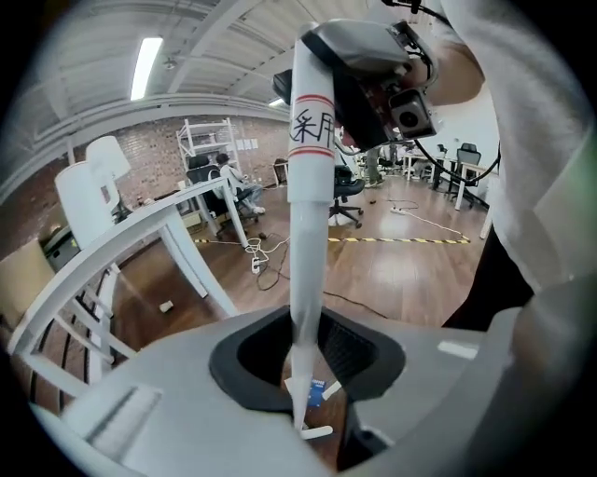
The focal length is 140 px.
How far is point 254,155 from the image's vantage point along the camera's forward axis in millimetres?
3751

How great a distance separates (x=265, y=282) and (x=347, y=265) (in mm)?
650

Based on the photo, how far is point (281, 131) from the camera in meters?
4.467

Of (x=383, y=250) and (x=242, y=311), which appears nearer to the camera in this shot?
(x=242, y=311)

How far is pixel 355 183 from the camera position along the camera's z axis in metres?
1.439

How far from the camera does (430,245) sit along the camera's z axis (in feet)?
3.441

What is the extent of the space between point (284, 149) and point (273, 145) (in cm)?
60.2

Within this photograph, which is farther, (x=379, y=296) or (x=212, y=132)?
(x=212, y=132)

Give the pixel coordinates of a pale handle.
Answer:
(307, 233)

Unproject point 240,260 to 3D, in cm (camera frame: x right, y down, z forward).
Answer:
(-61.4, 24.6, 131.3)

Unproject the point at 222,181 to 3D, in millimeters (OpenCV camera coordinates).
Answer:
(-720, -491, 1126)

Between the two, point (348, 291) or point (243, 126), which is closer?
point (348, 291)

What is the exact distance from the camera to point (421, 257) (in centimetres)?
96.0

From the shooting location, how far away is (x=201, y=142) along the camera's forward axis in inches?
96.91

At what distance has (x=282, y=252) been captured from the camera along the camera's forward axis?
134.8 cm

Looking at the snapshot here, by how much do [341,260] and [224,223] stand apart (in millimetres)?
1803

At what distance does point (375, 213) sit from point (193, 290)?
7.283ft

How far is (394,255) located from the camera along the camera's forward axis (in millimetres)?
1051
